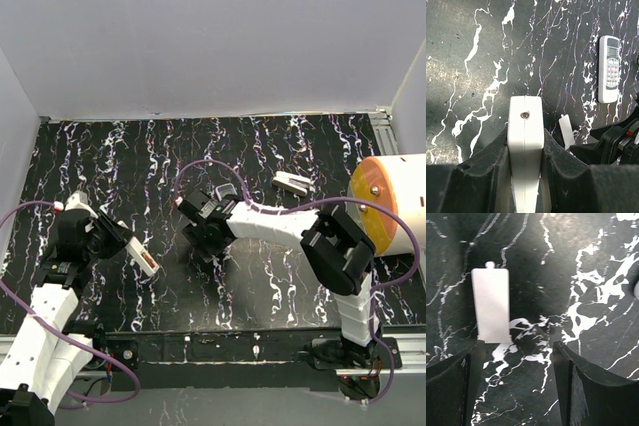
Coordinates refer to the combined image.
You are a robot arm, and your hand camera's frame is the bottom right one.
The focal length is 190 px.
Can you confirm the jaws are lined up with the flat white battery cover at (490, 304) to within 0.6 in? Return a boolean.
false
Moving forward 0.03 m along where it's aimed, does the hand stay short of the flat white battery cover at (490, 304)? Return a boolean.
false
